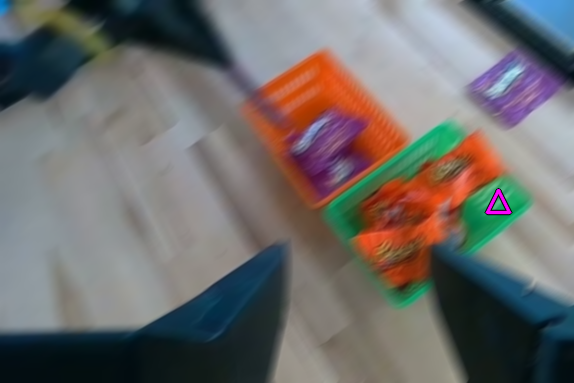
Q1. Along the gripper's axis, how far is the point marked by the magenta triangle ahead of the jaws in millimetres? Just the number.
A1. 224

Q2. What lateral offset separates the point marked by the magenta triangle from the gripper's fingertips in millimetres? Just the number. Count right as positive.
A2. +150

